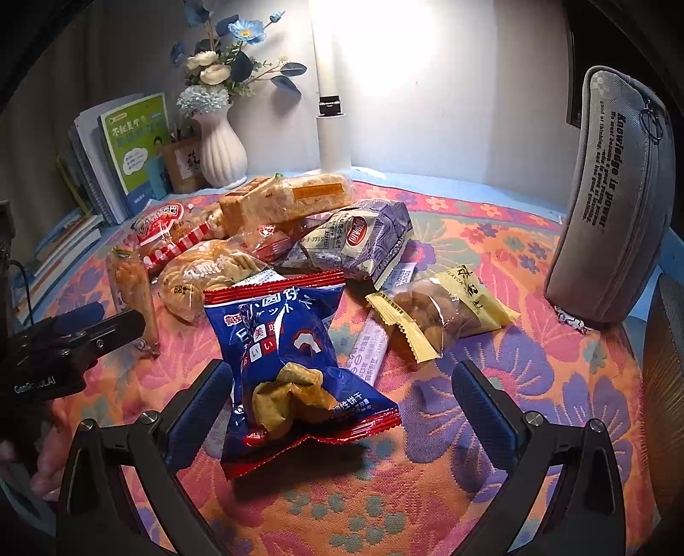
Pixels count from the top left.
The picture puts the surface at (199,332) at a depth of 190 millimeters.
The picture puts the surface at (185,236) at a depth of 242 millimeters.
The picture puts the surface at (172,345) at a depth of 180 millimeters.
